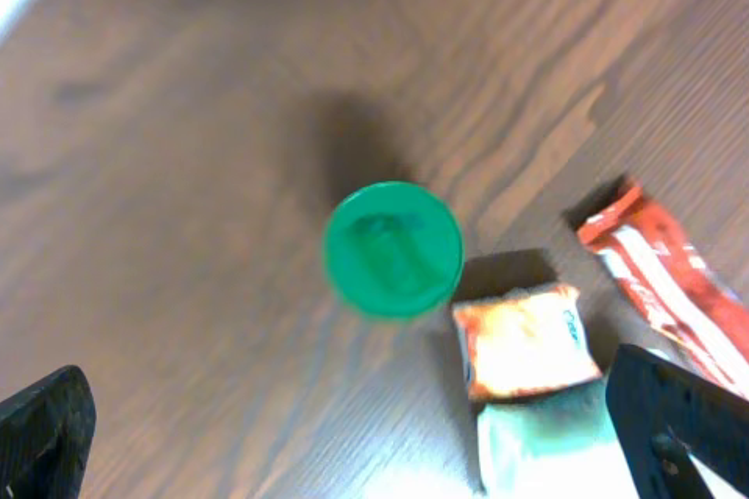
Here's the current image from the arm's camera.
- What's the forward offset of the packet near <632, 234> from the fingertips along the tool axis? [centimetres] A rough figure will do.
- 19 cm
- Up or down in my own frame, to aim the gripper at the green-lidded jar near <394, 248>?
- down
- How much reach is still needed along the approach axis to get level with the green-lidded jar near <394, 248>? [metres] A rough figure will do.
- 0.14 m
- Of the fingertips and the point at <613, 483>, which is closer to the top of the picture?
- the fingertips
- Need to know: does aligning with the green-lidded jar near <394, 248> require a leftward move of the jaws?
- no
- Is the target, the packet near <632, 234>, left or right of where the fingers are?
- right
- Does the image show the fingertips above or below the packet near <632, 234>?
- below
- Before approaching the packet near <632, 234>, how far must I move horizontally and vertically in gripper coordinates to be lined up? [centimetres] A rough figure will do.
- 17 cm right, 6 cm down
